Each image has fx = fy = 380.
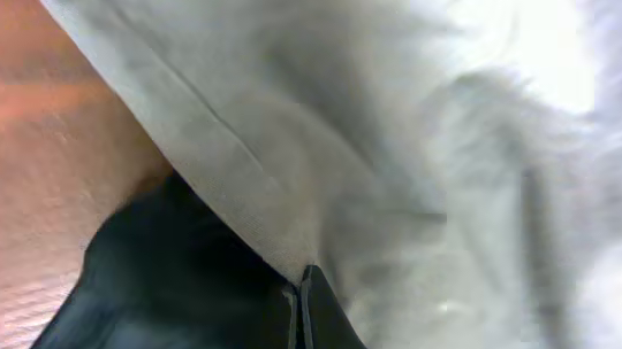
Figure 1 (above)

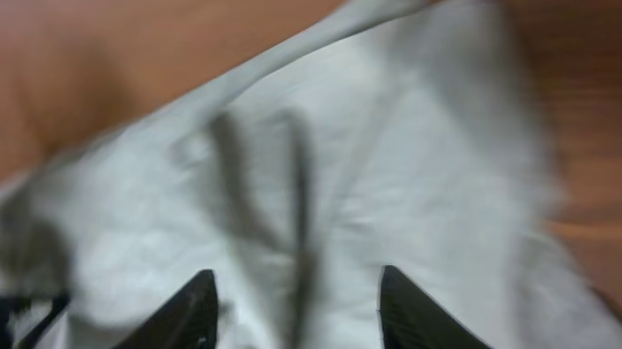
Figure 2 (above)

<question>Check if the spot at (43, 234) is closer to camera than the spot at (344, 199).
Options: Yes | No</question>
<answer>No</answer>
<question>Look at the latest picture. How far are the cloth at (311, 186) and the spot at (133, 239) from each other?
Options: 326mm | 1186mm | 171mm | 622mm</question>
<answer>171mm</answer>
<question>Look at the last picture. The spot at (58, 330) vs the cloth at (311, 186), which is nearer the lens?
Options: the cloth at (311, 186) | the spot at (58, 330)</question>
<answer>the cloth at (311, 186)</answer>
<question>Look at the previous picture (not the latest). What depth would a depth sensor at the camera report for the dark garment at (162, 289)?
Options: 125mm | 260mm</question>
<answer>125mm</answer>
